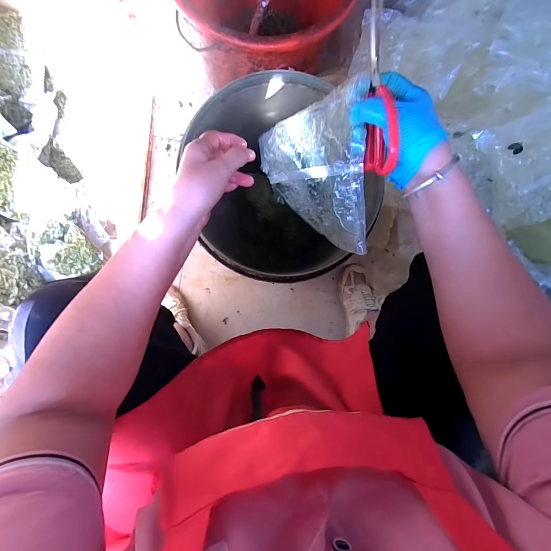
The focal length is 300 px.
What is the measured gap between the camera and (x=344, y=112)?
340 mm

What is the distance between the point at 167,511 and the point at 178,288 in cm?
64.8

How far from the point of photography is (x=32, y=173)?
0.599m

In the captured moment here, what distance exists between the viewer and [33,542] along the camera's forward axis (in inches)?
6.35

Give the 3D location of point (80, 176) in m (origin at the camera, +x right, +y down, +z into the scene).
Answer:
(-0.473, -0.241, 0.734)

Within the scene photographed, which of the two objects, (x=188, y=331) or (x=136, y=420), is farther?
(x=188, y=331)

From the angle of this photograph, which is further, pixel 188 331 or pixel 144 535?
pixel 188 331

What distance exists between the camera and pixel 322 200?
38.0 centimetres

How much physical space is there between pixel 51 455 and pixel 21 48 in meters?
0.811

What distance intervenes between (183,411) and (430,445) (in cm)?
26.6

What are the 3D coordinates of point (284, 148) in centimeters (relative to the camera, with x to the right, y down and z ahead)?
(1.2, -16.7, 39.7)

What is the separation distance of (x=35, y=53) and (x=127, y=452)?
2.675 ft

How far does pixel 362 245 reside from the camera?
365mm

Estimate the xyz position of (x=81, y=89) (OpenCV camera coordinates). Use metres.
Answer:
(-0.476, -0.458, 0.742)

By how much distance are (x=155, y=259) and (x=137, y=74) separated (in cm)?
74.7

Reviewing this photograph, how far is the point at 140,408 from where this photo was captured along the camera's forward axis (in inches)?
13.10

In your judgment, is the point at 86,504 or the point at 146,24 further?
the point at 146,24

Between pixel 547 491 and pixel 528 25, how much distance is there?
26.46 inches

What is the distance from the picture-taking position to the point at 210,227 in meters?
0.724

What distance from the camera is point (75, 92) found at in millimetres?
736

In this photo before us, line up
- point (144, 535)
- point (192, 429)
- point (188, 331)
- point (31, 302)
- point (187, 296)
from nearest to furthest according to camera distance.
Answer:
point (144, 535)
point (31, 302)
point (192, 429)
point (188, 331)
point (187, 296)

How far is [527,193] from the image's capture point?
22.14 inches

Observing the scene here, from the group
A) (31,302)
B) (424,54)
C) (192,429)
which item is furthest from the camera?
(424,54)
